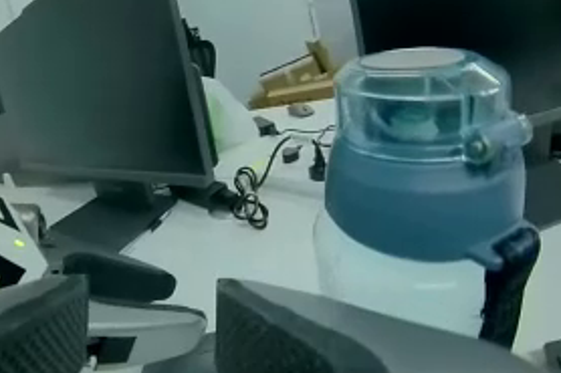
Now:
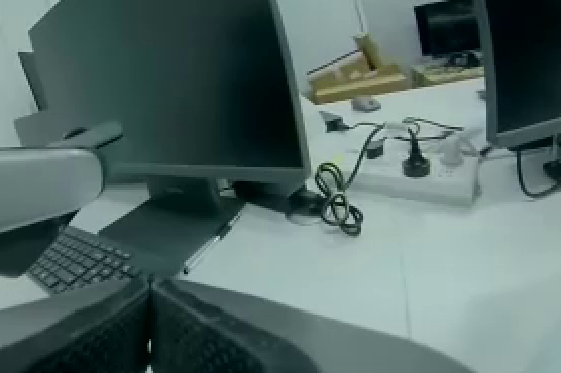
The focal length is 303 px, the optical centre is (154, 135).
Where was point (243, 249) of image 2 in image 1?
[169, 239]
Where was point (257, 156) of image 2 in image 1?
[175, 163]
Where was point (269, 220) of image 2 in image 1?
[194, 216]
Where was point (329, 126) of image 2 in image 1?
[262, 130]
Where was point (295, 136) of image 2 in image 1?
[198, 149]
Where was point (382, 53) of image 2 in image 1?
[332, 57]
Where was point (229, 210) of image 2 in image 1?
[161, 207]
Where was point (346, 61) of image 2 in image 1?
[297, 64]
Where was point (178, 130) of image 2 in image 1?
[112, 139]
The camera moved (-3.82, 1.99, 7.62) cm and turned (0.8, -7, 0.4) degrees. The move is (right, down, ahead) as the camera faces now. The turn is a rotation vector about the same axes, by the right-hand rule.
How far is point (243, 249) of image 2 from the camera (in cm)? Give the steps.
Match in image 1: (169, 239)
Lens distortion: too large to triangulate
Estimated depth ≈ 39.5 cm
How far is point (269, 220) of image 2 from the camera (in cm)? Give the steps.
Match in image 1: (194, 216)
Lens distortion: too large to triangulate
Estimated depth ≈ 44.0 cm
